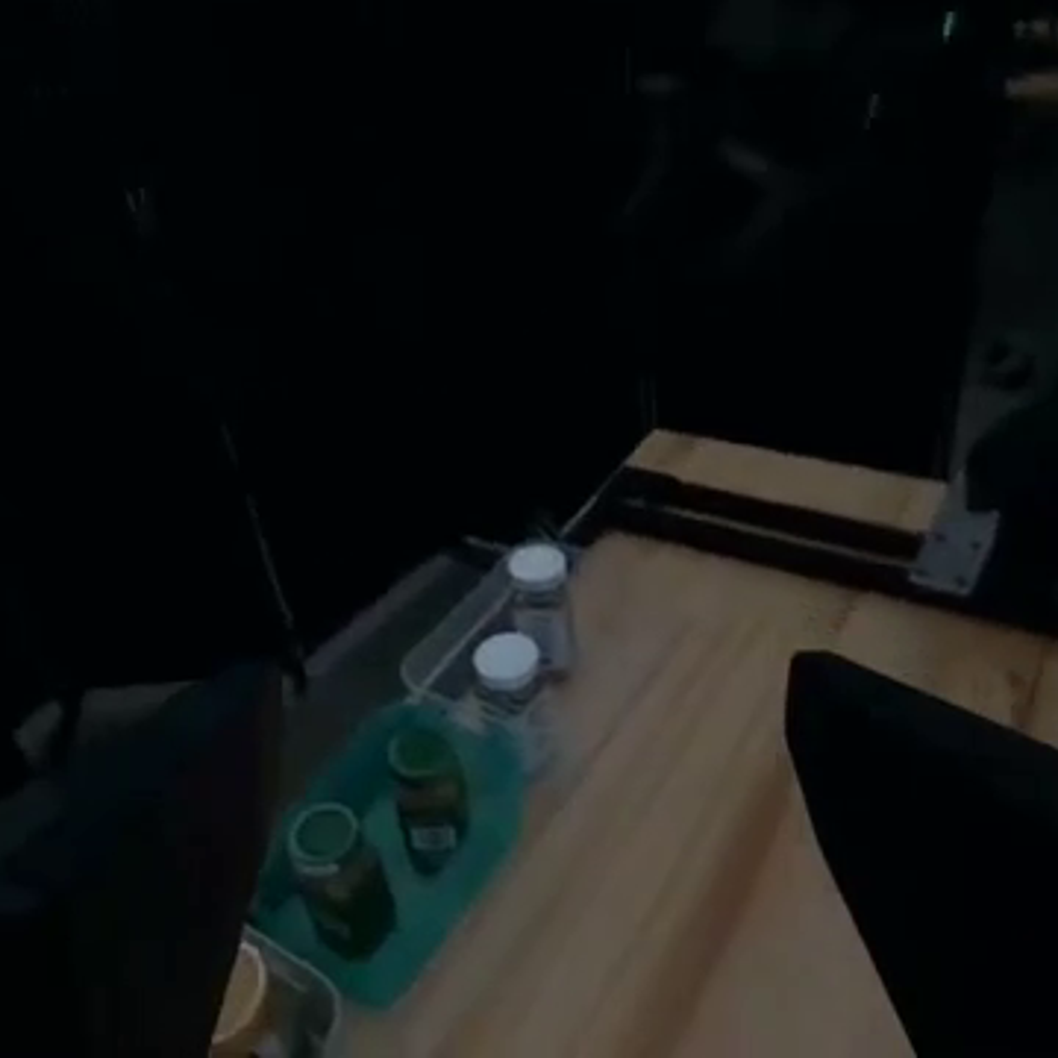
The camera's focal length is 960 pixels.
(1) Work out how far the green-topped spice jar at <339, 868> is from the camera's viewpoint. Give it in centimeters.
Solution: Roughly 56.7 centimeters
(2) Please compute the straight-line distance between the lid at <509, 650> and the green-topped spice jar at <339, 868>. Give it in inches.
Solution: Roughly 7.4 inches
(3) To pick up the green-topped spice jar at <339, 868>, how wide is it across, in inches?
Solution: Roughly 2.0 inches
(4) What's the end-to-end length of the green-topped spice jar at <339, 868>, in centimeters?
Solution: Roughly 10.0 centimeters
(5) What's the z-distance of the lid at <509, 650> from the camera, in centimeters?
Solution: Roughly 66.8 centimeters
